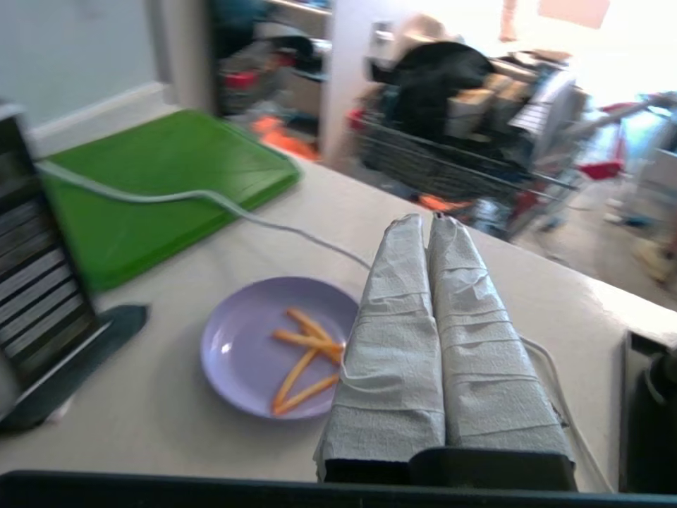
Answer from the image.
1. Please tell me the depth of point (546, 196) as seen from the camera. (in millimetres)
1077 millimetres, roughly.
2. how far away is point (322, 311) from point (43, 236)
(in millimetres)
Close to 308 millimetres.
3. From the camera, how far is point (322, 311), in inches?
It's roughly 22.9 inches from the lens.
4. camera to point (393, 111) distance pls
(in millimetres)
The depth is 1155 millimetres.
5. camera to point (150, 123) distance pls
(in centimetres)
The depth is 82.5 centimetres.
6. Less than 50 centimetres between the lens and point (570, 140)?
no
